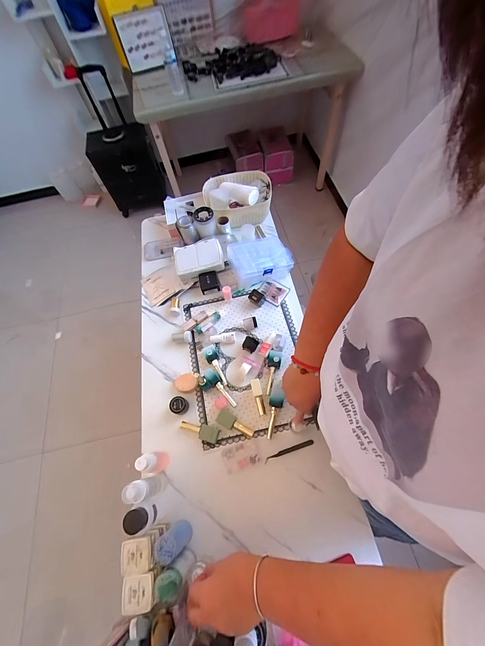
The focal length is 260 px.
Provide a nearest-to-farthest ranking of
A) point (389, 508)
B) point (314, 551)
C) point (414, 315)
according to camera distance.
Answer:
1. point (414, 315)
2. point (389, 508)
3. point (314, 551)

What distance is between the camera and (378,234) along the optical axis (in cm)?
34.7

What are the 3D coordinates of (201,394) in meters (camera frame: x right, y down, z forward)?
(-0.101, 0.173, 0.639)

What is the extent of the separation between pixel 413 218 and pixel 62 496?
1.680 metres

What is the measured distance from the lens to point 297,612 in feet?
1.021

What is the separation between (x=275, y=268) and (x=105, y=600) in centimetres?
165.5

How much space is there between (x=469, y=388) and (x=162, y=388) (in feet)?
1.992

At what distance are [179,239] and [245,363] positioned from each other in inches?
18.00

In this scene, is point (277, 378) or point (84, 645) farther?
point (84, 645)

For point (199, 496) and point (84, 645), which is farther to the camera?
point (84, 645)

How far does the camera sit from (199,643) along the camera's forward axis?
39.5 cm

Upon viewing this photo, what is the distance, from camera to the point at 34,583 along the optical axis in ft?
3.675

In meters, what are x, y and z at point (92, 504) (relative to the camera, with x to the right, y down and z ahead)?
(-0.723, 0.873, 1.259)

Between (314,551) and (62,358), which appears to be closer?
(314,551)

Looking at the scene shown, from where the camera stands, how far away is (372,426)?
0.312 metres

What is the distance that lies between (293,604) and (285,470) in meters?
0.240

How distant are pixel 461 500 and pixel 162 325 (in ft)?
2.219

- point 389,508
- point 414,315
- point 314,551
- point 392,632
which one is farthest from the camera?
point 314,551

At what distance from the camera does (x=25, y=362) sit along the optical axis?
161.9 centimetres

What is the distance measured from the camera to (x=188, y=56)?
4.517 ft

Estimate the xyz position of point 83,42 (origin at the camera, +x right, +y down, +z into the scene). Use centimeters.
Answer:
(-94.4, -166.9, 155.6)

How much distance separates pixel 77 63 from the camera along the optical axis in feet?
5.257

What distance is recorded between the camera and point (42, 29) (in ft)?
4.964
